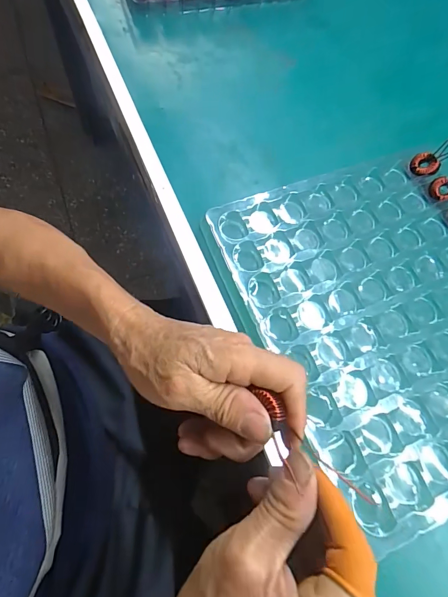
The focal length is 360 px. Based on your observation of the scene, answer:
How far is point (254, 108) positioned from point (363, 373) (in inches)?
12.37

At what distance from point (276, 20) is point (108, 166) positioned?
33.35 inches

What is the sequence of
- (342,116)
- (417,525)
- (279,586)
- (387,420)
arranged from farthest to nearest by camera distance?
(342,116)
(387,420)
(417,525)
(279,586)

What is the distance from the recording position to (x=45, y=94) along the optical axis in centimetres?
115.5

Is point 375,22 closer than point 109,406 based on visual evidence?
No

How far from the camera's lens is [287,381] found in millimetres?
224

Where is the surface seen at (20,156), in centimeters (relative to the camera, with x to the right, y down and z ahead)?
(-72.3, -51.1, 113.7)

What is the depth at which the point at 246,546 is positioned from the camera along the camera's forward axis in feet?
0.678

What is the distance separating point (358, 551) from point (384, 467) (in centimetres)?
13.5

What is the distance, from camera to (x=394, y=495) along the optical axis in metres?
0.315

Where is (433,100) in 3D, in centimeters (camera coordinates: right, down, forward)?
(27.9, -27.3, 47.0)

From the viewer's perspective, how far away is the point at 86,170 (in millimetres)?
1181

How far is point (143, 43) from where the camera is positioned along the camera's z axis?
1.397ft

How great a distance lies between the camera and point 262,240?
0.349 metres

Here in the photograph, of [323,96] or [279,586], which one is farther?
[323,96]

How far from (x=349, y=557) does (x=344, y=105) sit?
471 mm

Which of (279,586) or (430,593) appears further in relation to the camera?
(430,593)

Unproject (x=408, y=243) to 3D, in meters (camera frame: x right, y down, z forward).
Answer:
(0.184, -0.063, 0.382)

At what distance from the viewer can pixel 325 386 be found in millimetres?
326

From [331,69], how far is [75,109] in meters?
1.024

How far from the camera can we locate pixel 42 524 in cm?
30.3

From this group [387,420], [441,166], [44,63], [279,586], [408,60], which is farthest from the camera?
[44,63]

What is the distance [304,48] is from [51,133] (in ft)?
3.579
